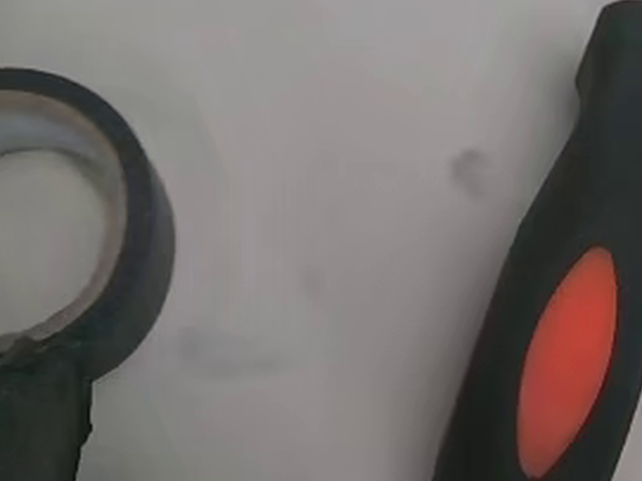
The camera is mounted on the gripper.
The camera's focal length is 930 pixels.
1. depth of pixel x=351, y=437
0.139 m.
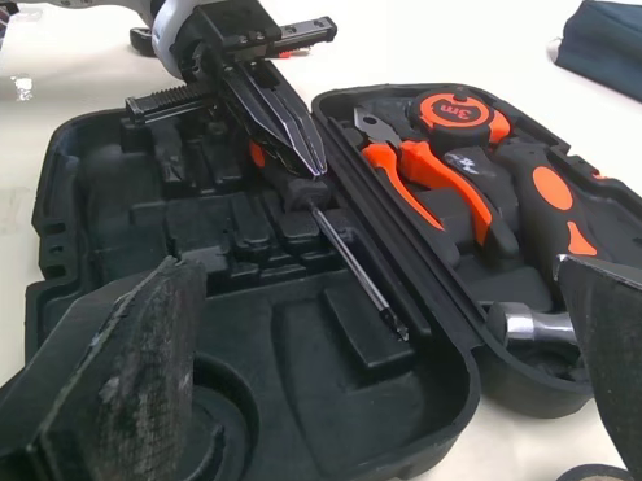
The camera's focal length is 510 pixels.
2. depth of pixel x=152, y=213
0.258 m.
